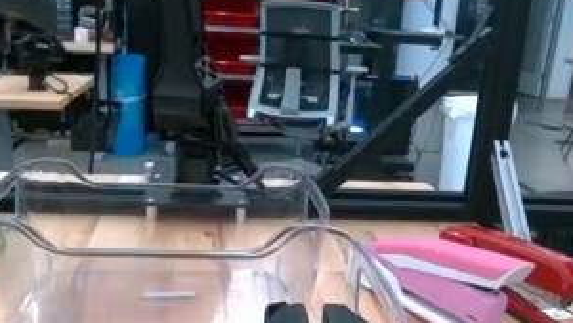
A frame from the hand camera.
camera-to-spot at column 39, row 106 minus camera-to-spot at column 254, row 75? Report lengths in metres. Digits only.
-1.6
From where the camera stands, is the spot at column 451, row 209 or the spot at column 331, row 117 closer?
spot at column 451, row 209
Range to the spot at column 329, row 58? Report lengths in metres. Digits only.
3.6
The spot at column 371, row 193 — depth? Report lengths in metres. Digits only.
0.8
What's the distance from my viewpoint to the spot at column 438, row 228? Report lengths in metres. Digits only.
0.8
